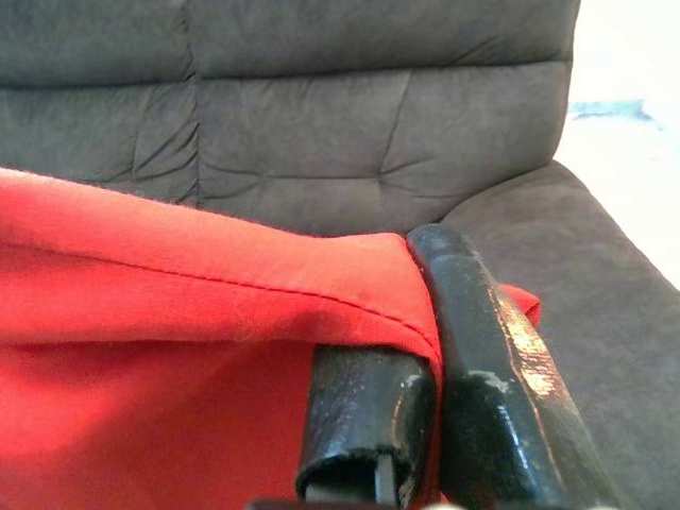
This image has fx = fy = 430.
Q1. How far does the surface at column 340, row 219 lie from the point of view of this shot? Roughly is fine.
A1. approx. 83 centimeters

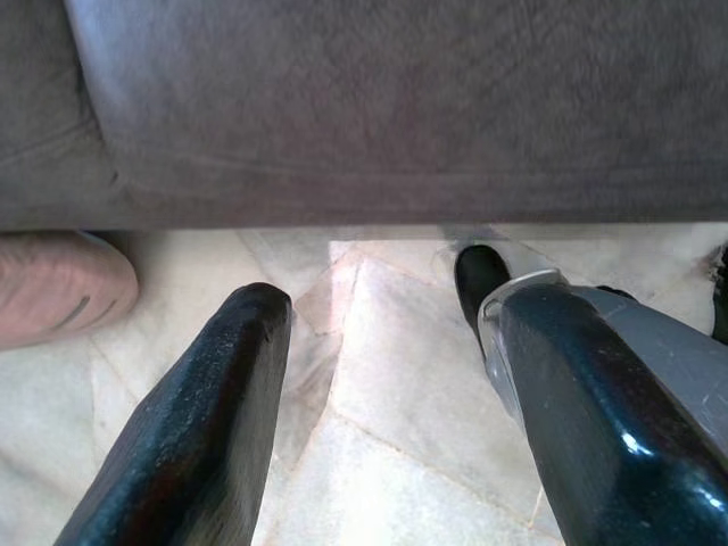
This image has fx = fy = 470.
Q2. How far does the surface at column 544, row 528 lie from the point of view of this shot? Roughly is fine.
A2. approx. 62 centimeters

